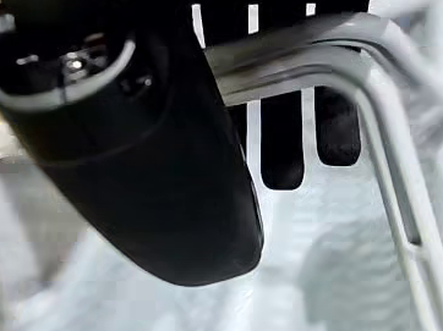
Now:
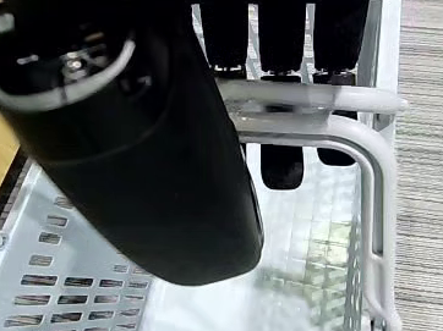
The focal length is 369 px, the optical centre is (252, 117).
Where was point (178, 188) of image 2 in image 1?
on the gripper
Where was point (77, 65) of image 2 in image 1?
on the gripper
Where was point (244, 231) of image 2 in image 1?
on the gripper
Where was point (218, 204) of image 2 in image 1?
on the gripper
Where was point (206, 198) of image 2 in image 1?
on the gripper
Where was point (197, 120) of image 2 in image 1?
on the gripper
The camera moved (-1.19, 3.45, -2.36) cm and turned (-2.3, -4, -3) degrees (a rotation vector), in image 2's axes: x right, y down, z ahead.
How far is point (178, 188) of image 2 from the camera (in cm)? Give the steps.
Same point in image 1: it moves with the camera, so can't triangulate
Depth by eye: about 6.7 cm
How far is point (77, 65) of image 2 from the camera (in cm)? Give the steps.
Same point in image 1: it moves with the camera, so can't triangulate
Depth by eye: about 5.4 cm
